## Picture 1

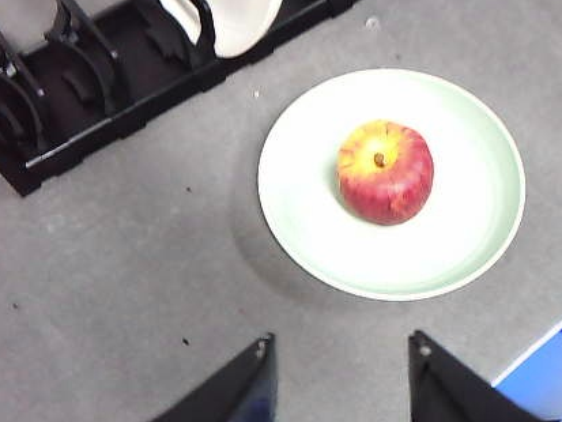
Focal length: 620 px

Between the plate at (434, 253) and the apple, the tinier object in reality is the apple.
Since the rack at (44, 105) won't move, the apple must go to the left in the image to meet it.
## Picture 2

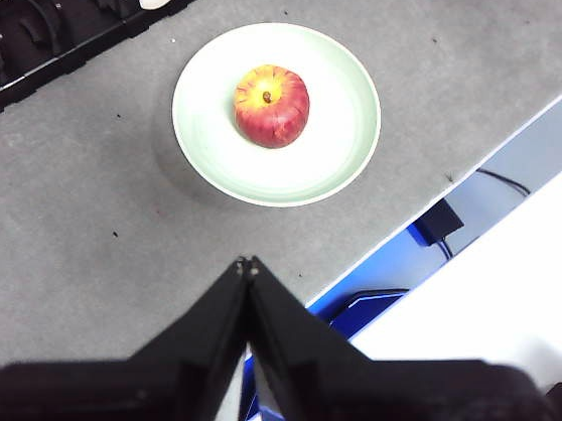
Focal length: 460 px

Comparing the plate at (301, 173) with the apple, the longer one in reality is the plate.
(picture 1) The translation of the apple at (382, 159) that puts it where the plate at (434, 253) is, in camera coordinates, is 4.0 centimetres right, 6.6 centimetres down and 3.3 centimetres forward.
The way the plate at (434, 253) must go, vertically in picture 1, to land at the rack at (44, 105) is up.
